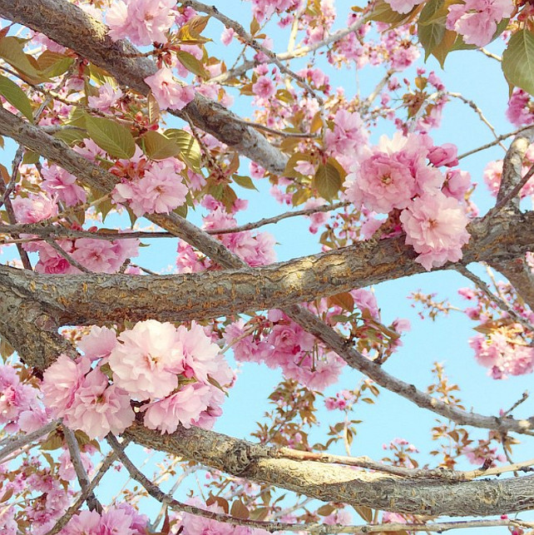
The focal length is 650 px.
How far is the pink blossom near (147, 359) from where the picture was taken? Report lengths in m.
0.410
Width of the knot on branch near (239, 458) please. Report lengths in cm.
1.9
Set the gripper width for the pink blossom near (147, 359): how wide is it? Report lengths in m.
0.050
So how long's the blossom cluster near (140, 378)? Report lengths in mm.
120
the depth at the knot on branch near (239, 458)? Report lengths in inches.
17.4
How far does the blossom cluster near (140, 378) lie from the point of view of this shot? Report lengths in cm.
40.5
